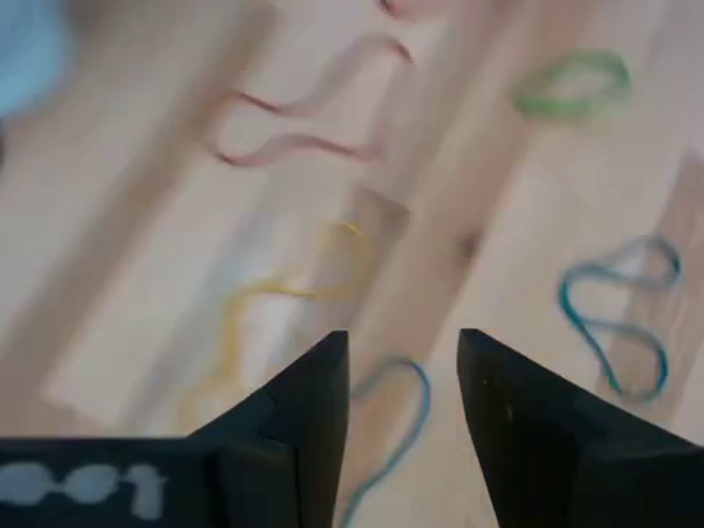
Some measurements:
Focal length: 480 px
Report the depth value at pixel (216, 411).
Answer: Depth: 25.2 centimeters.
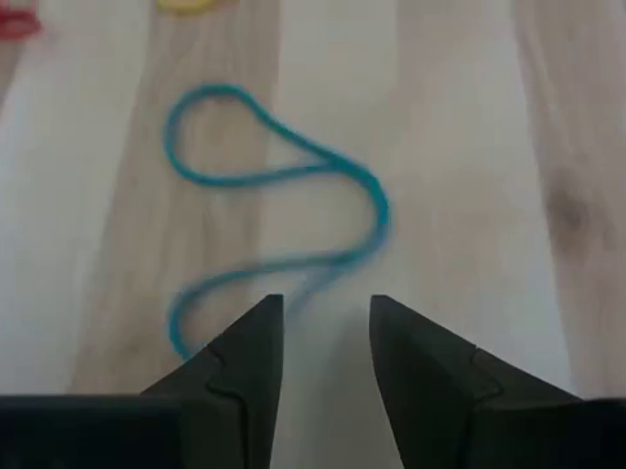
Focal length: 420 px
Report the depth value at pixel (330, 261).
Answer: Depth: 12.1 centimeters.
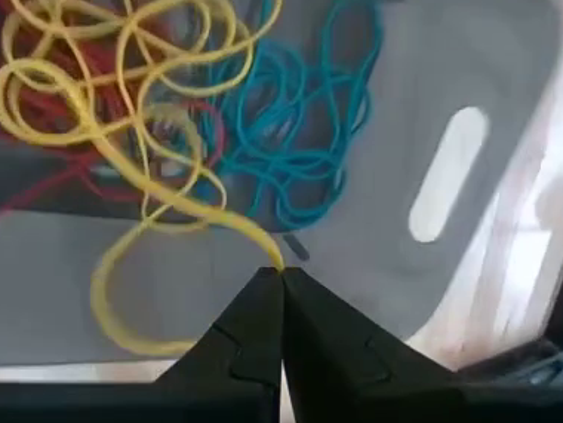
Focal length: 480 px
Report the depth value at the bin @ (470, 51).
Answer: Depth: 26.9 centimeters.
